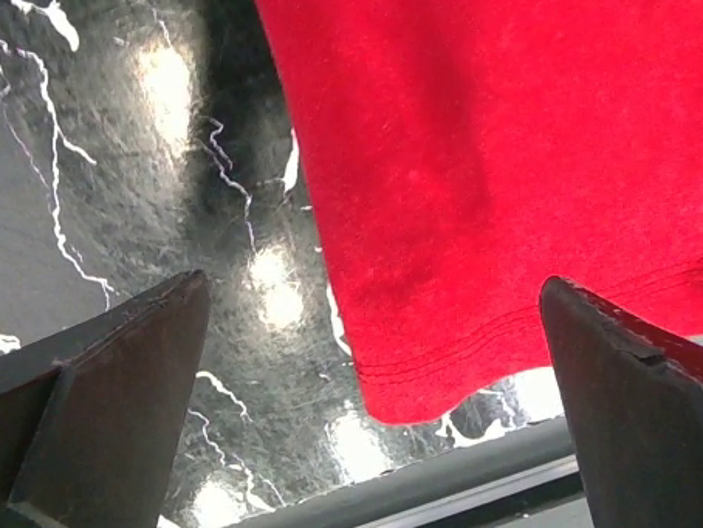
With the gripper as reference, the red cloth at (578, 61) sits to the right.
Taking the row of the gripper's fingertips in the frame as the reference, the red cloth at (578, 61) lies above it.
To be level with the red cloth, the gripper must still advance 2.4 inches.
